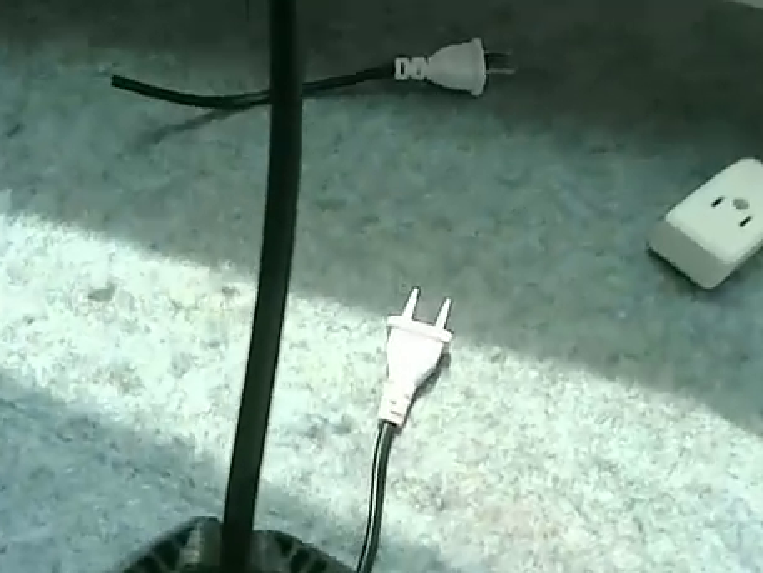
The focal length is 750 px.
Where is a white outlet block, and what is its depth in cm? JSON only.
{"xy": [727, 221], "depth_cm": 27.3}
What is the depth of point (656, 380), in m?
0.272
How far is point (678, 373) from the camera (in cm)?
27.2
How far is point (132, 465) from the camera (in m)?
0.278
